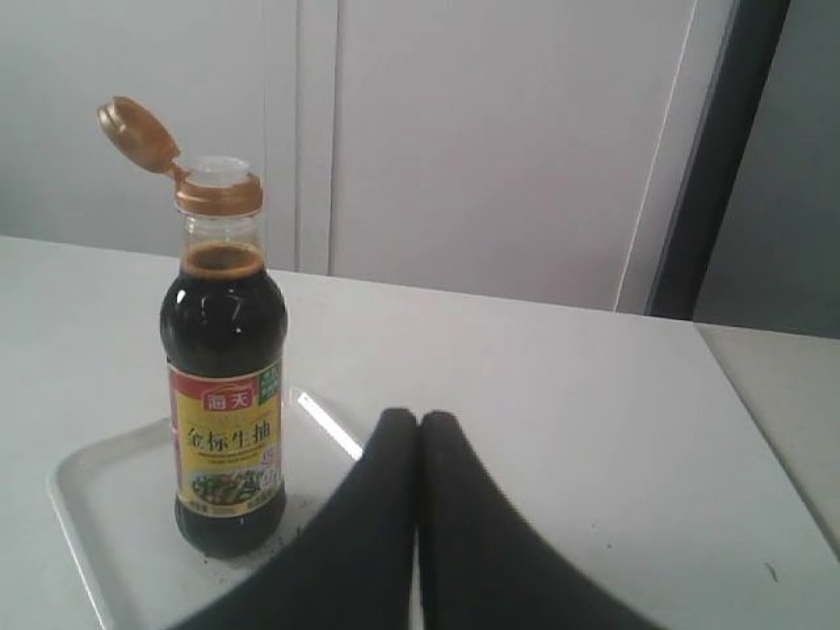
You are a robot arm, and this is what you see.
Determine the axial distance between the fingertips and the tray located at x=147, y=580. about 19.7 centimetres
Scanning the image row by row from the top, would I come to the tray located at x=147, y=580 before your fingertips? no
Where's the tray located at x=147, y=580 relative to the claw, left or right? left
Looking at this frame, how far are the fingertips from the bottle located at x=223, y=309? about 23.1 centimetres
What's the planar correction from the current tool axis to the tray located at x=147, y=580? left by 15.5 centimetres; down by 22.1 centimetres
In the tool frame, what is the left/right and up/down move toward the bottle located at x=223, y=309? left by 9.6 centimetres; down by 5.4 centimetres
